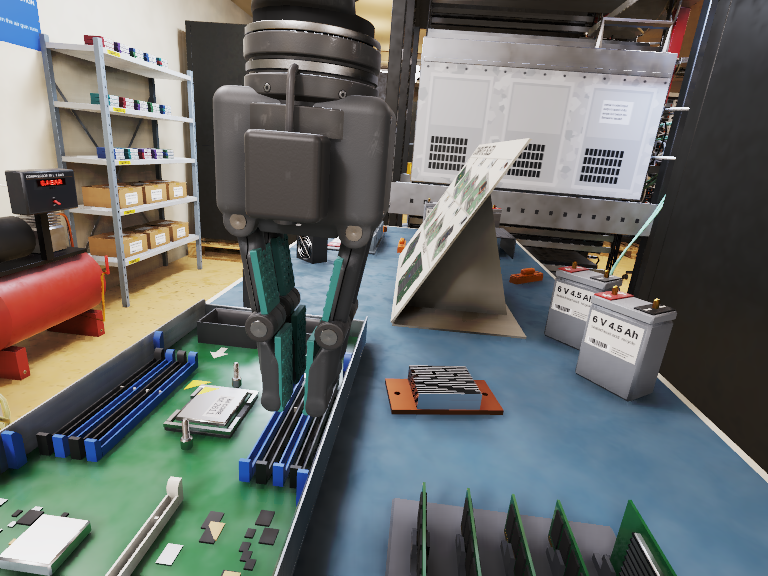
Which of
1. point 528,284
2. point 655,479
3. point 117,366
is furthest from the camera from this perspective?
point 528,284

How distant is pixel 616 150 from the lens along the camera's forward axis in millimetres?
1481

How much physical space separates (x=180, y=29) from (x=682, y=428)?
4.456m

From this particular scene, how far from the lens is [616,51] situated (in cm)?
139.5

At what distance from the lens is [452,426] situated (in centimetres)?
39.6

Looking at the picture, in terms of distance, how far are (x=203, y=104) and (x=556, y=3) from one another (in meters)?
2.975

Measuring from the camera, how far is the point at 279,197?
0.582 feet

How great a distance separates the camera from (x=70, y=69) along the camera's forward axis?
258.0cm

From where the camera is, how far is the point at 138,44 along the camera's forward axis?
10.328 feet

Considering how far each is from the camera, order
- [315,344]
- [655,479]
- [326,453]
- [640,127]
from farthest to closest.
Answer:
1. [640,127]
2. [655,479]
3. [326,453]
4. [315,344]

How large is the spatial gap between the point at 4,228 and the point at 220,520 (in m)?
2.234

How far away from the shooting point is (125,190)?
8.972 ft

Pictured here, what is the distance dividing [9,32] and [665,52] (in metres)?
2.969

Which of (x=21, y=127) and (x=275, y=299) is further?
(x=21, y=127)

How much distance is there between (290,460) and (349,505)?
5.3 cm

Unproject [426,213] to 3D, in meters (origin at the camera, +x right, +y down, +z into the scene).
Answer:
(0.127, -0.223, 1.291)

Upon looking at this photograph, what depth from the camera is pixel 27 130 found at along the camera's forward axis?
7.685 feet

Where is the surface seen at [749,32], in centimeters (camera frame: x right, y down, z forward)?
(60.0, -41.9, 70.6)

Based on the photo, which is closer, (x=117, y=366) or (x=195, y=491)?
(x=195, y=491)

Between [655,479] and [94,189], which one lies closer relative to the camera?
[655,479]

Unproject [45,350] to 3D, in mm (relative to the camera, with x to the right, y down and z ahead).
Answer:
(-1719, 317, 2185)

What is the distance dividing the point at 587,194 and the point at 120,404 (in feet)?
5.131

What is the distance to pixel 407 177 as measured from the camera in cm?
221.8
